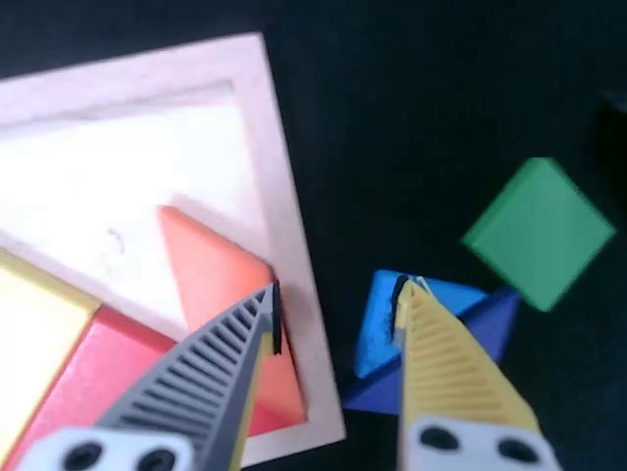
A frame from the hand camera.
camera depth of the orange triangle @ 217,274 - 12.7 centimeters
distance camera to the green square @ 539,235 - 13.5 centimeters
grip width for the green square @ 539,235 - 3.5 centimeters
